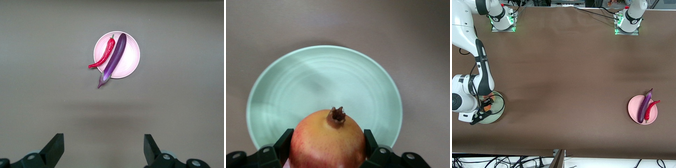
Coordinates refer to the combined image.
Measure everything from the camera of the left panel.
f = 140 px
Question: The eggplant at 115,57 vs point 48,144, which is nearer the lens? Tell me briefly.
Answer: Point 48,144 sits closer.

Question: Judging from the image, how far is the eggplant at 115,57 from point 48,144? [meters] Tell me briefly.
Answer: Somewhere around 0.470 m.

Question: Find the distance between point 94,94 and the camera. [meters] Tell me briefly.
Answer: The camera is 0.616 m from point 94,94.

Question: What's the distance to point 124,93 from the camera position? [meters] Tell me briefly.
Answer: Depth: 0.616 m.

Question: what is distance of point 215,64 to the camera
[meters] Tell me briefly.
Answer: About 0.605 m from the camera.

